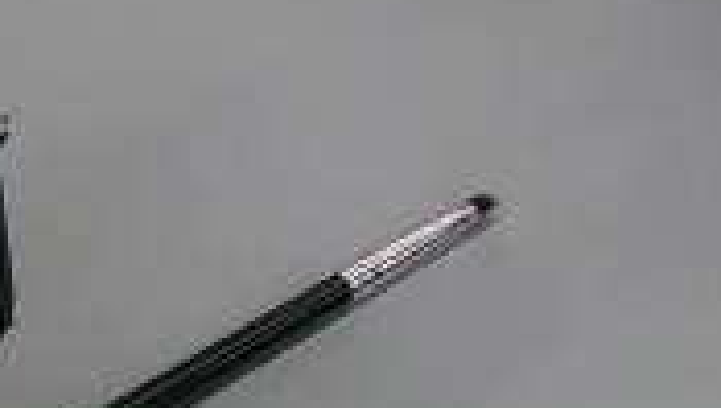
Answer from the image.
**Question:** whether the spot at pixel [718, 393] is farther from the viewer than the spot at pixel [545, 100]
(yes/no)
**Answer:** No

**Question:** What is the distance between the camera and the spot at pixel [644, 43]? I need it in meters. Leave out the unit.
**Answer:** 0.287

**Question:** Which of the spot at pixel [463, 171] and the spot at pixel [84, 377] is at the front, depth-wise?
**Answer:** spot at pixel [84, 377]

**Question:** Depth estimate for the spot at pixel [455, 331], please. I need it in meters. Leave out the unit.
**Answer:** 0.213

**Question:** what depth is the spot at pixel [150, 232] at
I need it in meters. Leave out the unit.
**Answer:** 0.215

